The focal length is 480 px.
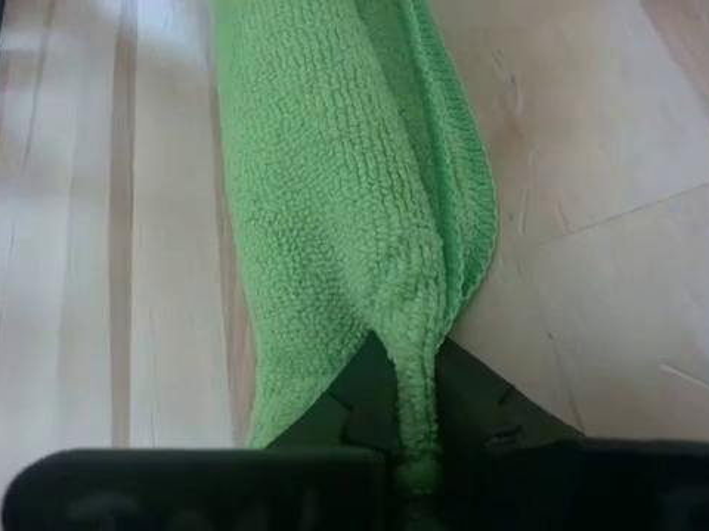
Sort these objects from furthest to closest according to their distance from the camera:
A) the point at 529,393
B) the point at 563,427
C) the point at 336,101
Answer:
the point at 336,101 > the point at 529,393 > the point at 563,427

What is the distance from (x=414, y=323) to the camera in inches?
3.88

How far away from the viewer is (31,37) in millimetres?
280

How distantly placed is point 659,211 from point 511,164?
33mm

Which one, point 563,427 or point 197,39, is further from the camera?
point 197,39

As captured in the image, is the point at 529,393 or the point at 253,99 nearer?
the point at 529,393

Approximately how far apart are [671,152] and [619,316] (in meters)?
0.04

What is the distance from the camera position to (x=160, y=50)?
8.12 inches

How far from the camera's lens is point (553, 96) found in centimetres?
11.5

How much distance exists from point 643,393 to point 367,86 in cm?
9.2

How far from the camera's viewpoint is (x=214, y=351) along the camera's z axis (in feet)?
0.47

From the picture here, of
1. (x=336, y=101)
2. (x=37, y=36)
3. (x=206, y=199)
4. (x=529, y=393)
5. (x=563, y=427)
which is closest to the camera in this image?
(x=563, y=427)

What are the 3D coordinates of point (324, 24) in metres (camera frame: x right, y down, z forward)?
(-0.008, -0.065, 0.128)

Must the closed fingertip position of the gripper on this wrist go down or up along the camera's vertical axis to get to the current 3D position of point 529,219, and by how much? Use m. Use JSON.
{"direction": "up", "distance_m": 0.030}

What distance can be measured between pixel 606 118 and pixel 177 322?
13.4cm

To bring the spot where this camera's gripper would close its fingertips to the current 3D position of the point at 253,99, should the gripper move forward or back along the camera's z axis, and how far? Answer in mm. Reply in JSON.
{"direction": "forward", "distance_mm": 28}

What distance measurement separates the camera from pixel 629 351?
93 millimetres

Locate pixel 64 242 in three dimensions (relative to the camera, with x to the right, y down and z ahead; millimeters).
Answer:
(-124, -10, 201)

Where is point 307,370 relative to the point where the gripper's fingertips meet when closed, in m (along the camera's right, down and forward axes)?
(-0.021, 0.006, 0.006)

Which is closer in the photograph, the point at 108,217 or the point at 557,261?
the point at 557,261

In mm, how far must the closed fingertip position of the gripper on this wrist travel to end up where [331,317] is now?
18

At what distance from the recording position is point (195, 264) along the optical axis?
159 millimetres

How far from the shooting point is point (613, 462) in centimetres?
3.9

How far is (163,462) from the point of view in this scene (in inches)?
1.35

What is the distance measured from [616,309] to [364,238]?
0.06m

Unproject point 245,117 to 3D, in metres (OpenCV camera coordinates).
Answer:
(-0.032, -0.043, 0.139)
